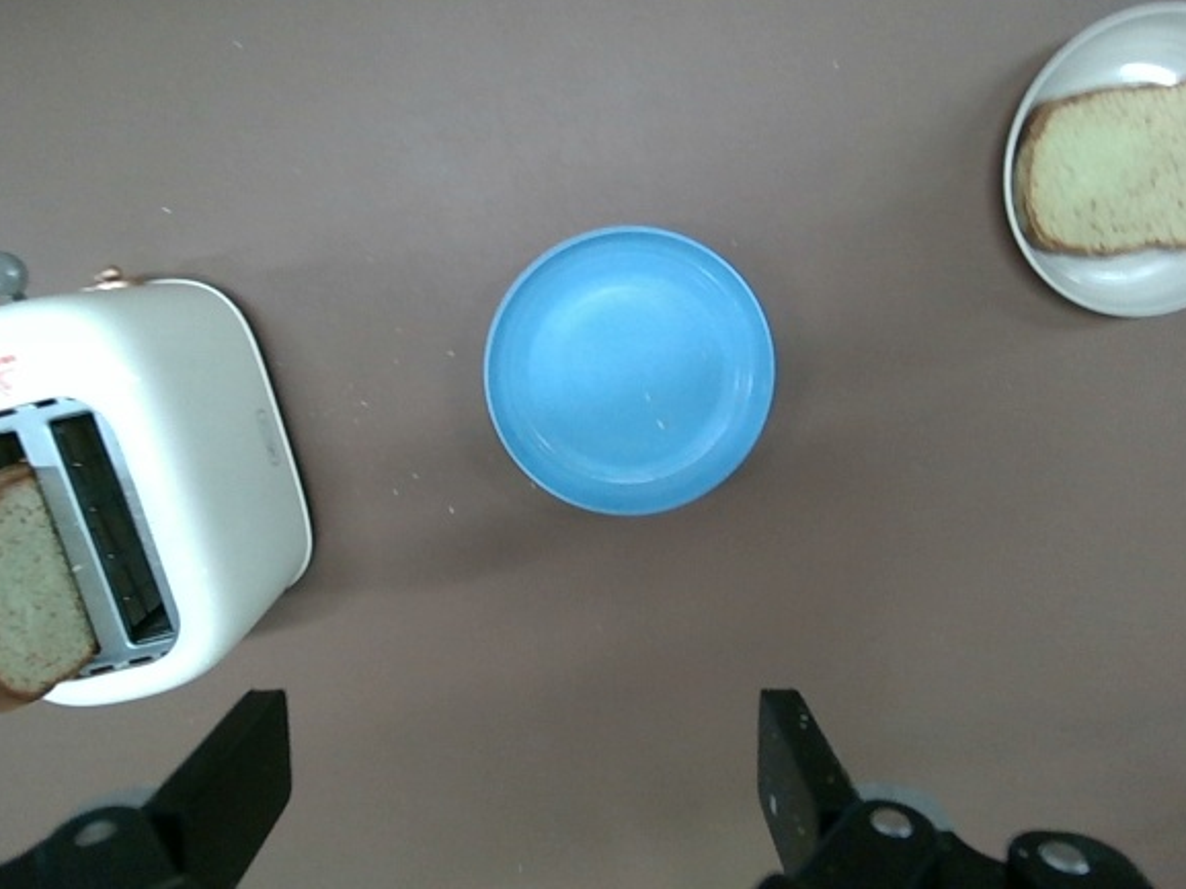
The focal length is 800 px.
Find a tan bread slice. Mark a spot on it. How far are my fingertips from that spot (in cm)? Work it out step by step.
Where the fingertips would meet: pixel (527, 705), depth ≈ 16.4 cm
Tan bread slice: pixel (1119, 165), depth ≈ 53.4 cm
Ahead = object depth - fingertip depth = 53.4 - 16.4 = 37.0 cm
Right of the fingertips ≈ 37.8 cm
Down from the fingertips ≈ -22.5 cm
Straight-line distance = sqrt(ahead^2 + right^2 + down^2) = sqrt(37.0^2 + 37.8^2 + (-22.5)^2) = 57.5 cm
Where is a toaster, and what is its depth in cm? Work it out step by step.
Location: (126, 387)
Opposite edges: (42, 298), (202, 672)
Size in pixels = sqrt((202 - 42)^2 + (672 - 298)^2) = 407 px
Real size ≈ 21.4 cm
Distance = focal length * real size / size in pixels = 800 * 21.4 / 407 = 42.1 cm
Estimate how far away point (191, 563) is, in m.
0.422
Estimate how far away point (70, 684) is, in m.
0.429
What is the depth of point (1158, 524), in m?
0.598
